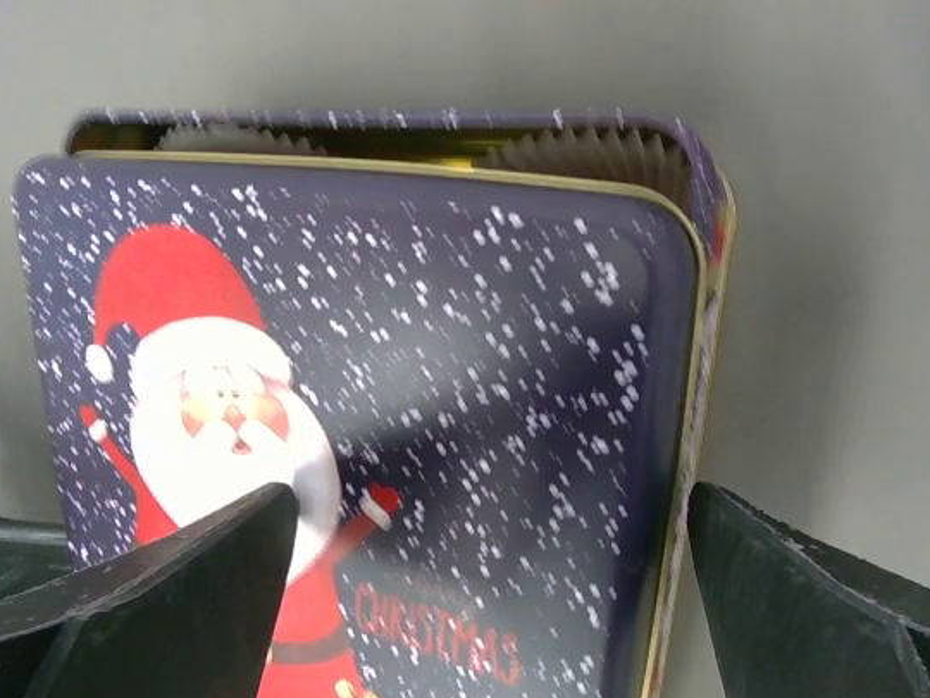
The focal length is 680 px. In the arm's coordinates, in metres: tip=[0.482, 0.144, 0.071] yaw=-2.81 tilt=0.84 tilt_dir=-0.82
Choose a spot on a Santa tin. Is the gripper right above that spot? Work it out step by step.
Santa tin: pixel (474, 331)
Going straight down, the gripper lands at: (491, 497)
Error right in the picture ≈ 0.006 m (measured parallel to the ground, though from here the point appears left of the landing spot)
Error up in the picture ≈ 0.036 m
Picture right, in the arm's axes = (cos(yaw), sin(yaw)) = (cos(-2.81), sin(-2.81)) = (-0.946, -0.326)
Picture up, in the arm's axes = (-sin(yaw), cos(yaw)) = (0.326, -0.946)
Move = error right × picture right + error up × picture up = 0.006 × (-0.946, -0.326) + 0.036 × (0.326, -0.946) = (0.006, -0.036) m
Goal = tip + move = (0.482, 0.144) + (0.006, -0.036) = (0.488, 0.108) m
Distance to move = √(0.006² + (-0.036)²) = 0.036 m
Lined up (within 0.02 m)? 0.036 ≥ 0.02, so no
